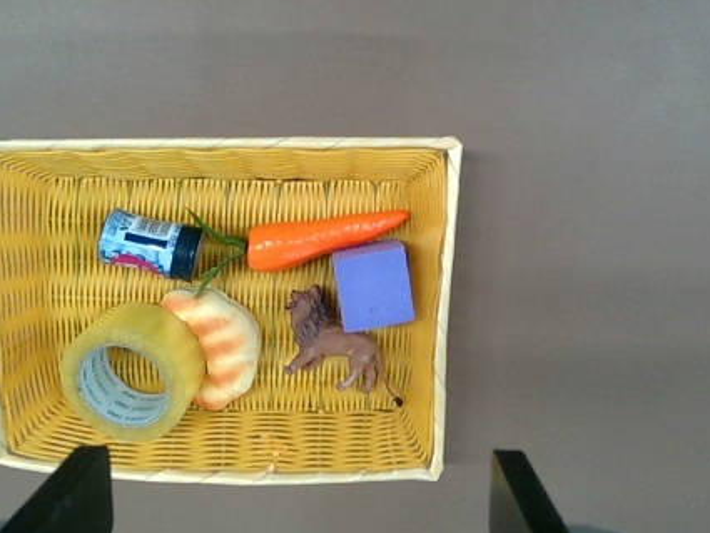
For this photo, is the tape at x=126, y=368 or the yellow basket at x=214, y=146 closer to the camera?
The yellow basket.
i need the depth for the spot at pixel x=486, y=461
Roughly 0.631 metres.
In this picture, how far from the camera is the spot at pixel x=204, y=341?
Roughly 0.562 metres.
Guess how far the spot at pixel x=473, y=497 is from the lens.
Roughly 0.639 metres.
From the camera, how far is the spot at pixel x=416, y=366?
Roughly 0.574 metres.
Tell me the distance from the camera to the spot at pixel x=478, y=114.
Roughly 0.560 metres.
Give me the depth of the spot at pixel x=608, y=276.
Roughly 0.593 metres.
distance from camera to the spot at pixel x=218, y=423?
Roughly 0.602 metres.
